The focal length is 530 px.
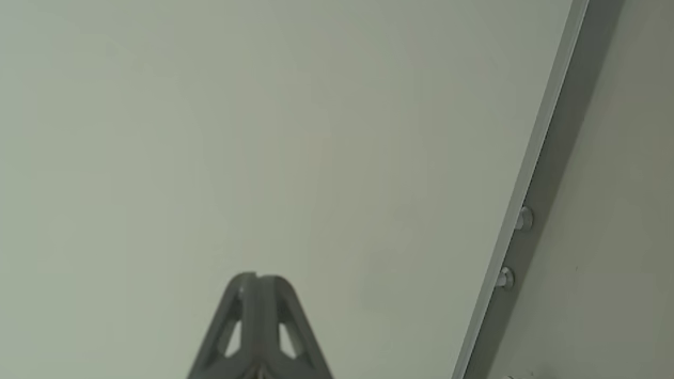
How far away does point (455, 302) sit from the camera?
0.803 m

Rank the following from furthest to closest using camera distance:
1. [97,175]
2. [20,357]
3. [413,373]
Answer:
1. [413,373]
2. [20,357]
3. [97,175]

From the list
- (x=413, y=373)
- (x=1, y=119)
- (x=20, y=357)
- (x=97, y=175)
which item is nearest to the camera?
(x=1, y=119)

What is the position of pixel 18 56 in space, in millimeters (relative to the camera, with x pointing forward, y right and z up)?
(516, -331, 143)

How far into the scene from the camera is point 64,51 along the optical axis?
1.733ft

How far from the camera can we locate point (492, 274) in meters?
0.794

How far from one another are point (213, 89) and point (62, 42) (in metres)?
0.166

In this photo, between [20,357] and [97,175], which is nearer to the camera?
[97,175]

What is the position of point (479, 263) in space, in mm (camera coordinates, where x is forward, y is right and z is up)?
(778, 198, -107)

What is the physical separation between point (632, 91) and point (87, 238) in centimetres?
66.1

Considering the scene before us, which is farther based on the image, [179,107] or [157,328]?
[157,328]

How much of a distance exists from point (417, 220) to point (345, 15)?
28.1 centimetres

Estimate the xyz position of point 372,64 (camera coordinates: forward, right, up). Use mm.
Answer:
(620, 37, 138)

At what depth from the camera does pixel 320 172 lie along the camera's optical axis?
2.171 feet

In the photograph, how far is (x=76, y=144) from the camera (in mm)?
569

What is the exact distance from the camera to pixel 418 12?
23.89 inches

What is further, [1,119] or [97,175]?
[97,175]

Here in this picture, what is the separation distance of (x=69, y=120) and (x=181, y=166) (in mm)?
136

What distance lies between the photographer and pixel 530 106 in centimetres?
68.5

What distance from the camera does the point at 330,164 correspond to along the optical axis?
66.1 centimetres

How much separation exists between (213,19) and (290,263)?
0.324 metres

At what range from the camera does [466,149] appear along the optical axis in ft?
2.272

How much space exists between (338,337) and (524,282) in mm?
292
